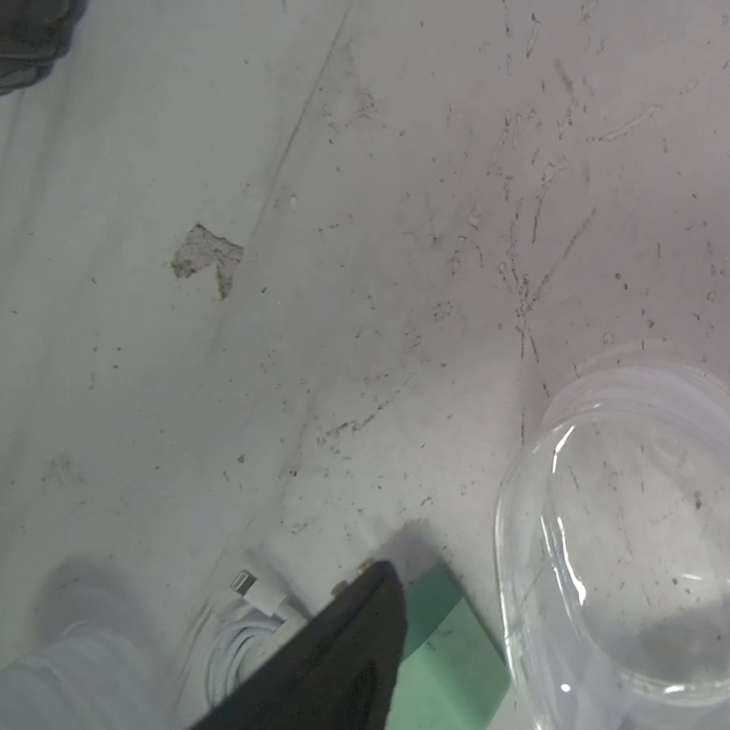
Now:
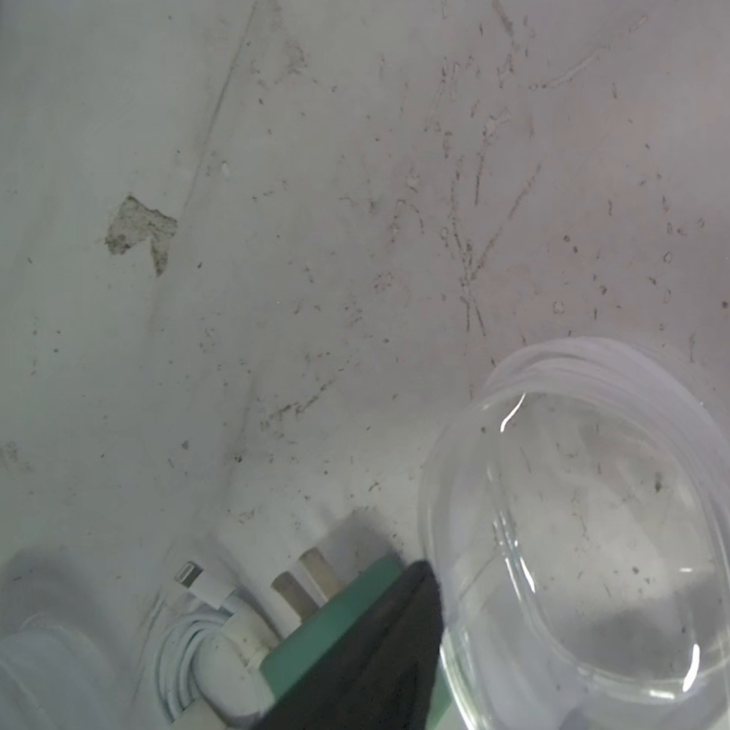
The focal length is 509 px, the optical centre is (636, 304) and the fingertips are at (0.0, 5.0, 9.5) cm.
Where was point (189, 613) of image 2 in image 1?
[238, 620]
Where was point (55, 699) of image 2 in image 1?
[106, 702]
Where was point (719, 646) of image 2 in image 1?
out of view
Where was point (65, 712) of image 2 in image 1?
[115, 714]
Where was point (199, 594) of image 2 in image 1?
[252, 602]
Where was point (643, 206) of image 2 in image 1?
[689, 249]
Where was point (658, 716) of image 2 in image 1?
[697, 716]
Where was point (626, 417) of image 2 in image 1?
[672, 440]
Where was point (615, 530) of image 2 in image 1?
[656, 544]
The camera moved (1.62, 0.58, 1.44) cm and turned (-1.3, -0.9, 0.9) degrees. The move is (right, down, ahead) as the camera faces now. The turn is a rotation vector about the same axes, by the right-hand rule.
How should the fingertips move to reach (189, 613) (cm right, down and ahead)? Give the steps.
In image 1: (238, 620)
Lens distortion: small
Corrected for the turn = (238, 620) rotated by (1.3, 0.9, -0.9) degrees = (261, 607)
Shift in x = 261 − 189 = 72 px
Pixels from centre = 261 − 636 = -375 px
Depth = (focal length × move right − pixels from centre × move ahead) / shift = (509 × 1.62 − (-375) × 1.44) / 72 = (824.58 − (-540)) / 72 = 1364.58 / 72 = 19.0 cm
Right of the camera ≈ -16.7 cm
Down from the camera ≈ 10.9 cm
Offset = (right, down, depth) − fingertips = (-16.7, 10.9, 19.0) − (0.0, 5.0, 9.5) = (-16.7, 5.9, 9.5) cm
Between the fingers? no
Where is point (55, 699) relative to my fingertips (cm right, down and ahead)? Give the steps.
In image 1: (106, 702)
Lens distortion: small
Corrected for the turn = (106, 702) rotated by (1.3, 0.9, -0.9) degrees = (137, 686)
Shift in x = 137 − 55 = 82 px
Pixels from centre = 137 − 636 = -499 px
Depth = (focal length × move right − pixels from centre × move ahead) / shift = (509 × 1.62 − (-499) × 1.44) / 82 = (824.58 − (-718.56)) / 82 = 1543.14 / 82 = 18.8 cm
Right of the camera ≈ -21.6 cm
Down from the camera ≈ 13.7 cm
Offset = (right, down, depth) − fingertips = (-21.6, 13.7, 18.8) − (0.0, 5.0, 9.5) = (-21.6, 8.7, 9.3) cm
Between the fingers? no
